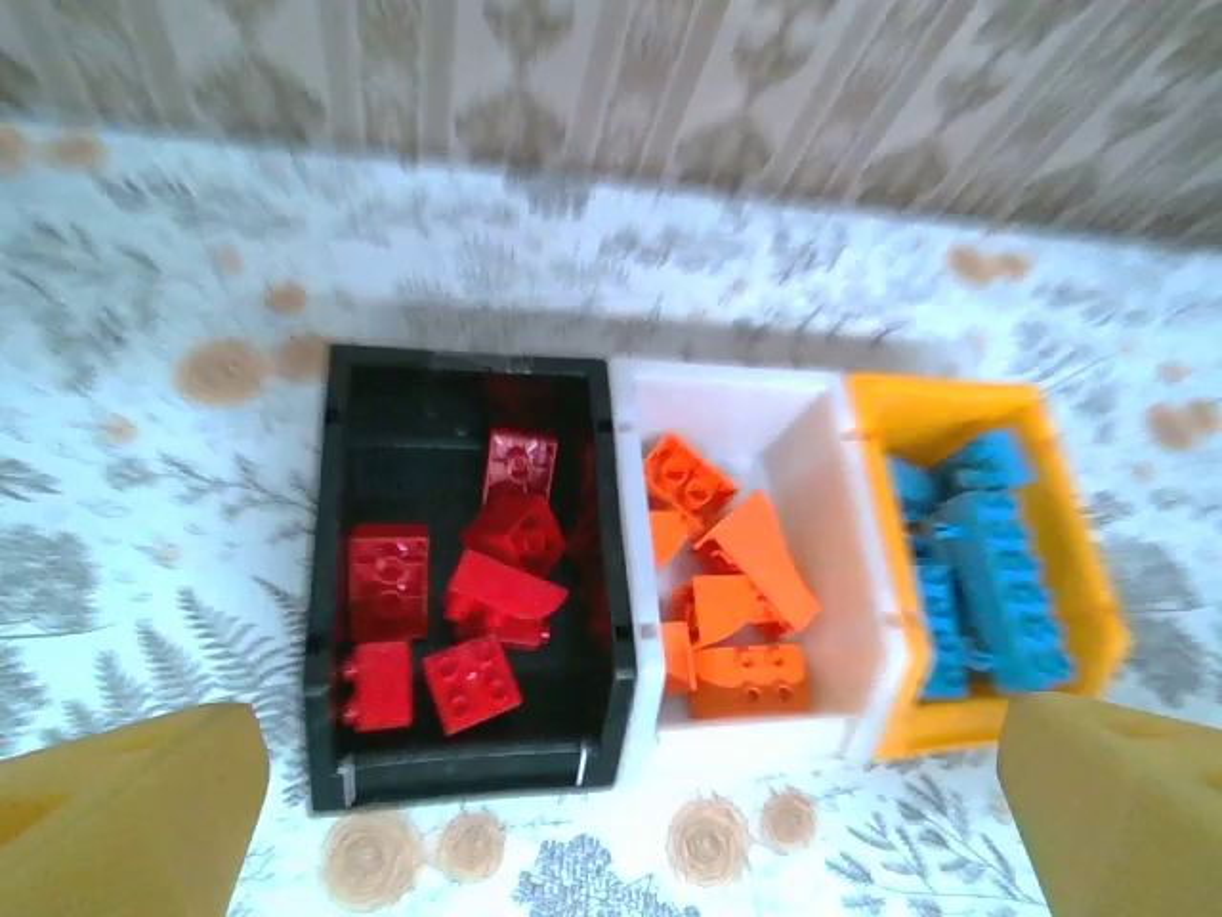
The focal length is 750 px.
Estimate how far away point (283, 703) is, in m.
0.32
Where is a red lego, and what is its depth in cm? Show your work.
Pixel: (468, 677)
Edges: (434, 697), (509, 668)
Size in pixels = sqrt((509 - 434)^2 + (697 - 668)^2) = 80 px
True size ≈ 3.2 cm
Depth = focal length * true size / size in pixels = 750 * 3.2 / 80 = 30.0 cm
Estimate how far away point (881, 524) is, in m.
0.34
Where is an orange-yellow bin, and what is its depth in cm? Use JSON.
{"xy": [913, 419], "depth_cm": 39.4}
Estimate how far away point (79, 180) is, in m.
0.40
